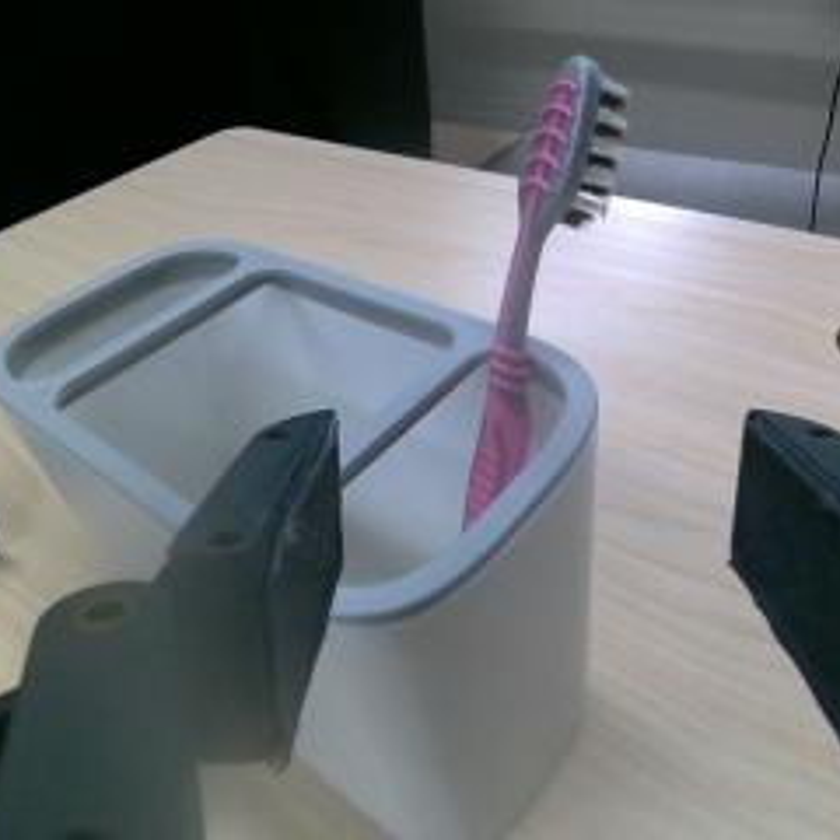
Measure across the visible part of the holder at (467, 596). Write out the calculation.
True span ≈ 17.5 cm
Edge pixels: (153, 256), (579, 715)
Span in pixels = √((579 − 153)² + (715 − 256)²) = 626 px
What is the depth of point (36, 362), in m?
0.198
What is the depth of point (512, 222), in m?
0.462
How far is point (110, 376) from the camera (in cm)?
18.5
